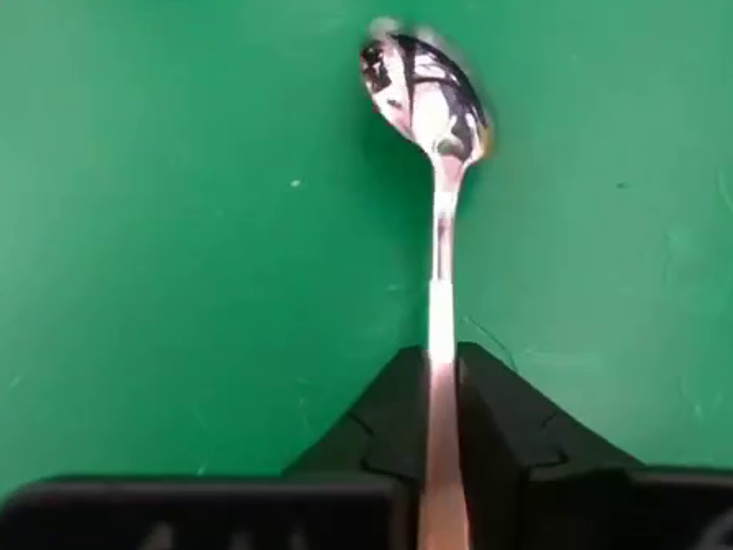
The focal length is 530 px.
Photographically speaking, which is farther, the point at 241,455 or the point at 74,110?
the point at 74,110

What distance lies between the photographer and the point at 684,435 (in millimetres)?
108

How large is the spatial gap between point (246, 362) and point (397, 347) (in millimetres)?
32

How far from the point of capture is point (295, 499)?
0.112 ft

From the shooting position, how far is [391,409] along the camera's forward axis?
0.074 meters

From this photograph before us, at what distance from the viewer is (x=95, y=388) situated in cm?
11.1

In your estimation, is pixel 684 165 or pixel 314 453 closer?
pixel 314 453

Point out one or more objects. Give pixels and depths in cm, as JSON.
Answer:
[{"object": "plain silver spoon", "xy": [425, 97], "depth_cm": 10.8}]

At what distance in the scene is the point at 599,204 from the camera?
0.407ft

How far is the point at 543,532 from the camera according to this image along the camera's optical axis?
62 mm

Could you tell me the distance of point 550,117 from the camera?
131mm

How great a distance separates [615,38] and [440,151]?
0.229 feet

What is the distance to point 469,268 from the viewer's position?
119mm

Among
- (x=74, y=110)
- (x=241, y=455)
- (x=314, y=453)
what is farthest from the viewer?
(x=74, y=110)

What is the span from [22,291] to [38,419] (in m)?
0.029

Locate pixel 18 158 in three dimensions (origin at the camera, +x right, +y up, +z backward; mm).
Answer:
(-83, 28, -127)

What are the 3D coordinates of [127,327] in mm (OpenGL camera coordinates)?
(-52, -11, -115)

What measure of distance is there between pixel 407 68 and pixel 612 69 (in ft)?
0.189
